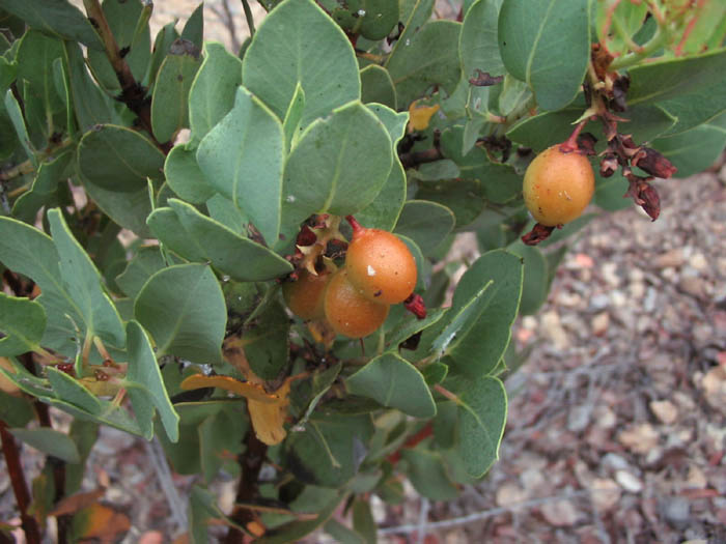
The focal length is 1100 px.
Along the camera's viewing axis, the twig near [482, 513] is 15.9 in out.
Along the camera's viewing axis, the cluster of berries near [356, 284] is 7.2 in out.
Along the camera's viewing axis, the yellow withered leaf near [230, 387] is 8.1 in out.
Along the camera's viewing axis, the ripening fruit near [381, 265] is 7.0 in out.
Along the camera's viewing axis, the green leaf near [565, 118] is 7.9 in out.
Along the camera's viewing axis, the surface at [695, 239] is 20.8 in out.
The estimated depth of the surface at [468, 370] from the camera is 8.8 in.
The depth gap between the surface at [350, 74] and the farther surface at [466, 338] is 1.9 in.
